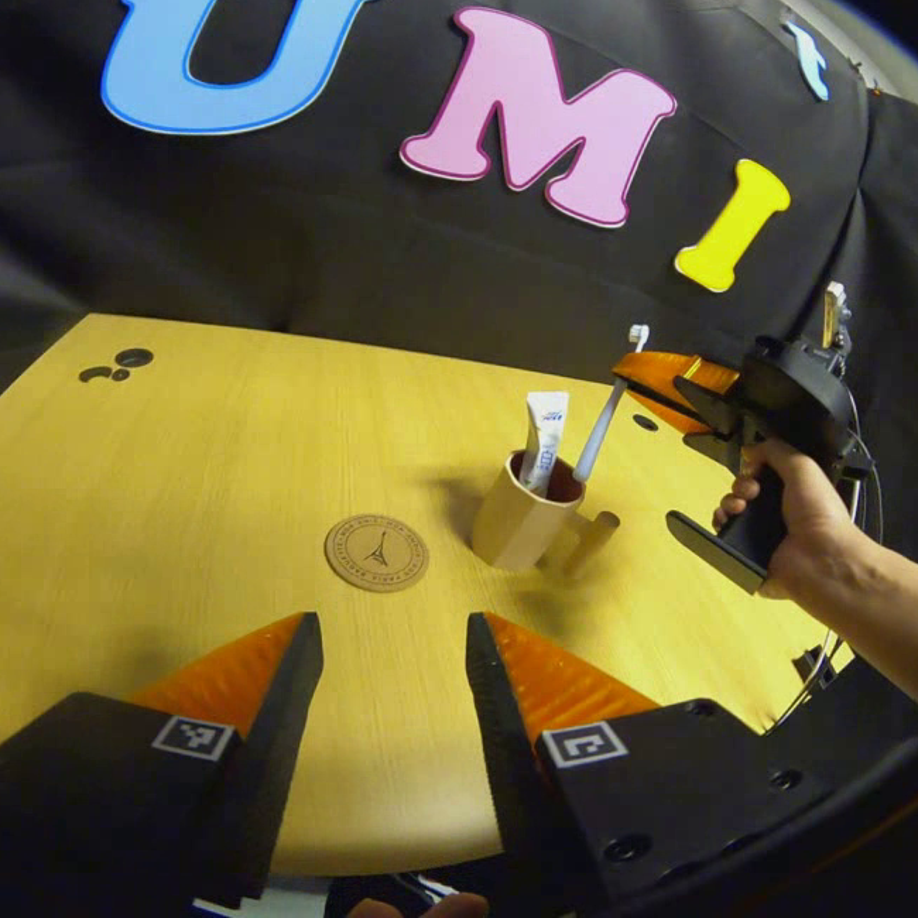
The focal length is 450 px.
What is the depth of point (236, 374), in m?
0.574
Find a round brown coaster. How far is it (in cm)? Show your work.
Pixel: (377, 552)
Endpoints: (326, 552), (427, 552)
Apparent size = 427 - 326 = 101 px
Physical size ~ 9.1 cm
Depth = focal length * physical size / apparent size = 450 * 9.1 / 101 = 40.5 cm
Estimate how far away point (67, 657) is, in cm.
21.3
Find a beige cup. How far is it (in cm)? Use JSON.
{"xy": [521, 520], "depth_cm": 36.7}
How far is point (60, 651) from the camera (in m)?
0.214
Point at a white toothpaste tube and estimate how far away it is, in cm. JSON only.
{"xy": [547, 404], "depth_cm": 36.3}
